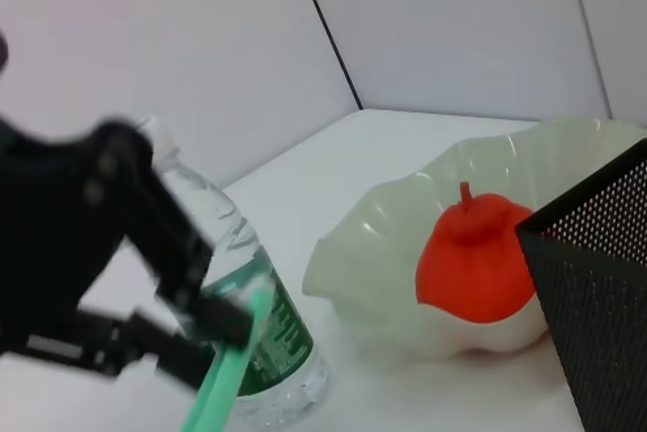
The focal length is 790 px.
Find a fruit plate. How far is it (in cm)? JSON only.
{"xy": [378, 266], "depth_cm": 51.3}
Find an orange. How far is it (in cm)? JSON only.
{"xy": [477, 259], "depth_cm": 40.8}
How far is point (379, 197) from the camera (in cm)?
53.6
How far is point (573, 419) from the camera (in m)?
0.36
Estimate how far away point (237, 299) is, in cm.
40.6
